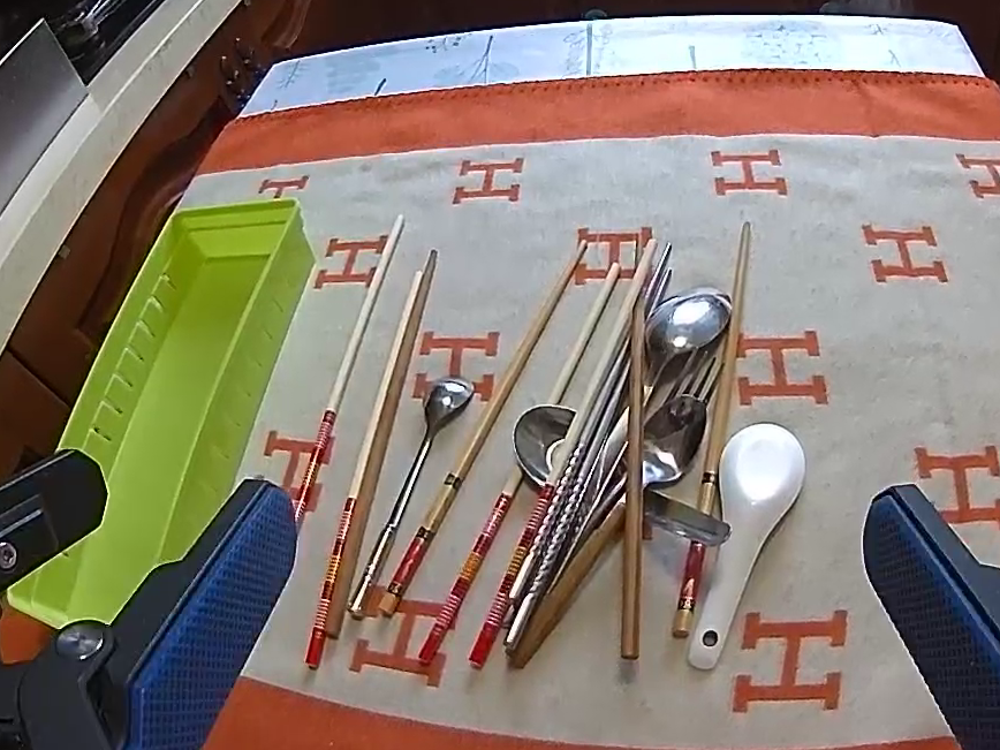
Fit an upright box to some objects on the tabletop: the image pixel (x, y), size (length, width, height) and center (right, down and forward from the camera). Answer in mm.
white ceramic spoon: [763, 466], [116, 38, 18], [109, 74, 292] mm

